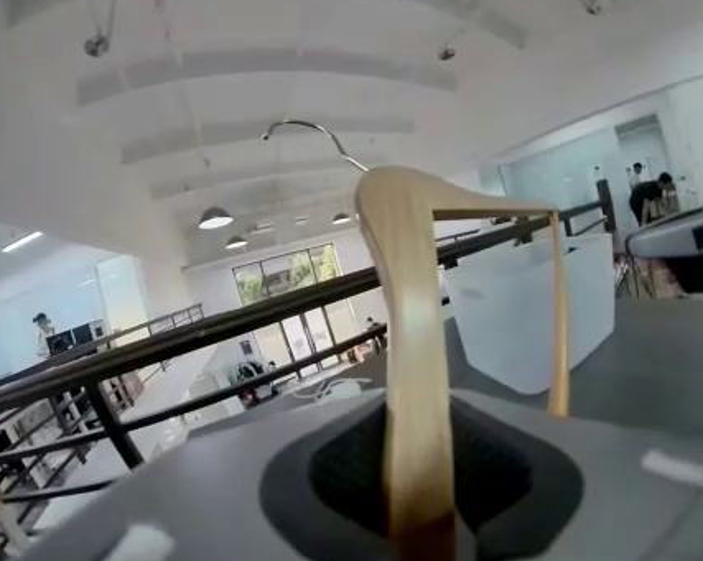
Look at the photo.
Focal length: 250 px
how far away is pixel (283, 152) from the black railing at (214, 334)
1. 17 feet
2. 4 feet
3. 10 feet
4. 6 feet
1
how far away is pixel (425, 91) from pixel (521, 60)
1. 6 feet
2. 10 feet
1
how far away is pixel (611, 134) from pixel (468, 41)
1. 2 feet
2. 10 feet
3. 21 feet
4. 5 feet
2
how far away is pixel (302, 158) from pixel (581, 61)
1. 18 feet
2. 6 feet
3. 11 feet
1
Report the depth value at pixel (302, 158).
1. 10 feet
2. 17 feet
3. 6 feet
2
depth from camera for pixel (611, 134)
1. 13 feet
2. 8 feet
2
